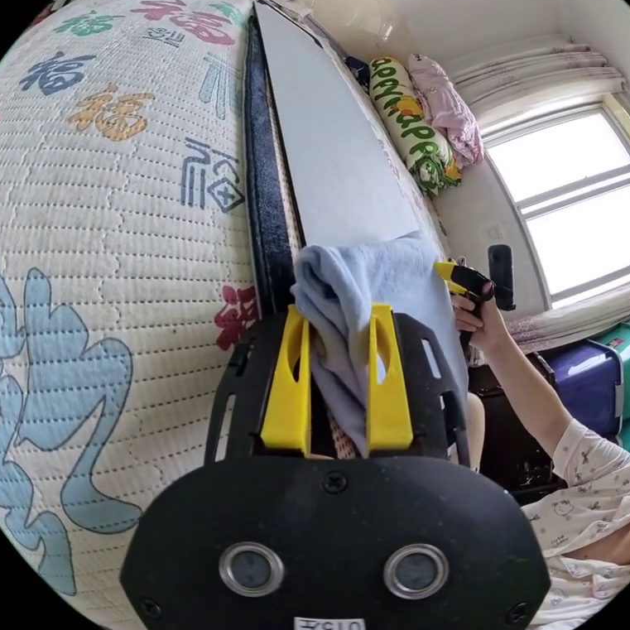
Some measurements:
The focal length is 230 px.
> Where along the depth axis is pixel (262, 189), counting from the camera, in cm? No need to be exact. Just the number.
29
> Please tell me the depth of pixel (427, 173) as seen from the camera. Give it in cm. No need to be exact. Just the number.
173
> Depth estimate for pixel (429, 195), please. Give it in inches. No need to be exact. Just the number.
84
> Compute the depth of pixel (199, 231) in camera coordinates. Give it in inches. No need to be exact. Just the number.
9
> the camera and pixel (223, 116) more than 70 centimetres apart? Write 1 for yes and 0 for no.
0
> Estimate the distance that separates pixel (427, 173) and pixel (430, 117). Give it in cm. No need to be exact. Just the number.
53
